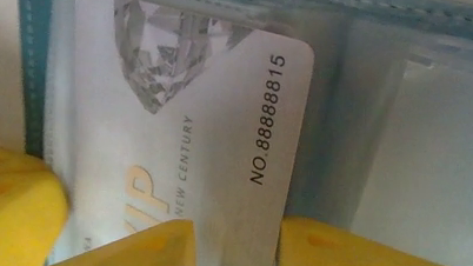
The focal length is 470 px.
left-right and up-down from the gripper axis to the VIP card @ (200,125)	0.6 cm to the left / 2.3 cm up.
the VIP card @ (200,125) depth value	8.9 cm.
